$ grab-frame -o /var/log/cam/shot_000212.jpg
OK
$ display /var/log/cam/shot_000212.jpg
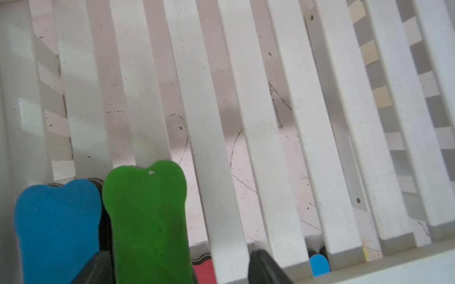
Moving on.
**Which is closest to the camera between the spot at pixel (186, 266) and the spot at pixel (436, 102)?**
The spot at pixel (186, 266)

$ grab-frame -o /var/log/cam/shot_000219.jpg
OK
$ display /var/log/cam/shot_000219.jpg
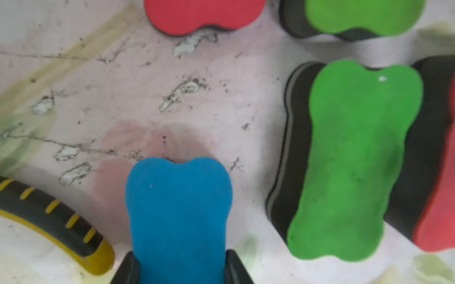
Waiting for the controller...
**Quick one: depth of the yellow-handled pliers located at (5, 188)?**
3.2 inches

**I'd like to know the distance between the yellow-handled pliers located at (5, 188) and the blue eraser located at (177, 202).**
2.7 inches

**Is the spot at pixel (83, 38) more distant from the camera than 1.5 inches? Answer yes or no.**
Yes

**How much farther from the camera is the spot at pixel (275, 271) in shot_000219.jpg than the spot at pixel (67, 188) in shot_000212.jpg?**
1.2 inches

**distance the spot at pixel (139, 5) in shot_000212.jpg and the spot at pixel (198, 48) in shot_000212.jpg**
1.6 inches

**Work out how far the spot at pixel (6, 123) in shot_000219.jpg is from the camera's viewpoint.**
3.3 inches

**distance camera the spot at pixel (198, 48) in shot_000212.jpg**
5.3 inches

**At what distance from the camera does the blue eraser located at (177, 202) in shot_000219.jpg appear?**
3.3 inches

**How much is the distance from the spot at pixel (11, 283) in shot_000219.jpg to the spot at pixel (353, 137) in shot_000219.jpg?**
6.4 inches

